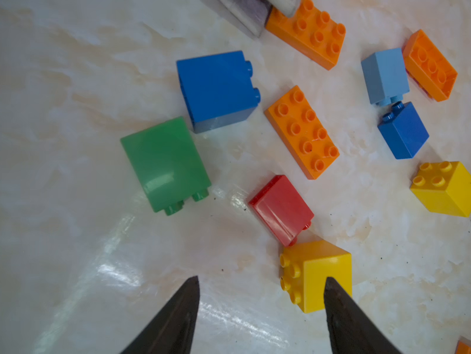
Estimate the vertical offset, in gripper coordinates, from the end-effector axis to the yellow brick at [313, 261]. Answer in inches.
The gripper should go 0.9 in down.
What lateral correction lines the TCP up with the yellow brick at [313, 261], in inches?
Probably 1.4 in right.
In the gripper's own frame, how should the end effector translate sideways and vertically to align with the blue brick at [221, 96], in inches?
It's 0.9 in left and 2.9 in up.
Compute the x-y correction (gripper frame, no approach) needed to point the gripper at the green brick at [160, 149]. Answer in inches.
You'd move 2.1 in left and 2.1 in up.
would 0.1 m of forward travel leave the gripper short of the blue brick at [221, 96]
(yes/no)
no
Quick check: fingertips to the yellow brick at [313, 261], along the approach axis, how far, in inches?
About 1.2 in along the axis.
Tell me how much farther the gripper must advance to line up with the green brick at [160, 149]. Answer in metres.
Something like 0.034 m.
